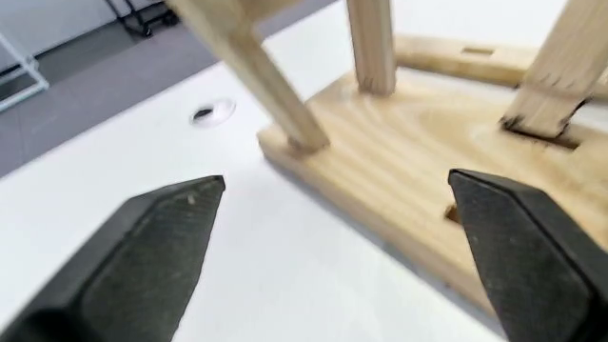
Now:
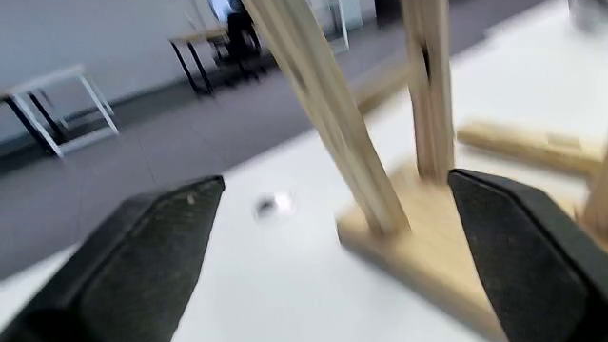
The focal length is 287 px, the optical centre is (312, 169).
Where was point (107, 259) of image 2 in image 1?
on the gripper
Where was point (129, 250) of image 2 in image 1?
on the gripper
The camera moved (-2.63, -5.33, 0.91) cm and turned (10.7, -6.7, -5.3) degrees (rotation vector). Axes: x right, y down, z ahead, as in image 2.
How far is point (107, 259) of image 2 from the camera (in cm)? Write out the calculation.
Match in image 1: it moves with the camera, so can't triangulate
Estimated depth ≈ 5.2 cm
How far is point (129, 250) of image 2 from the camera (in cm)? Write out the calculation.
Match in image 1: it moves with the camera, so can't triangulate
Estimated depth ≈ 5.6 cm
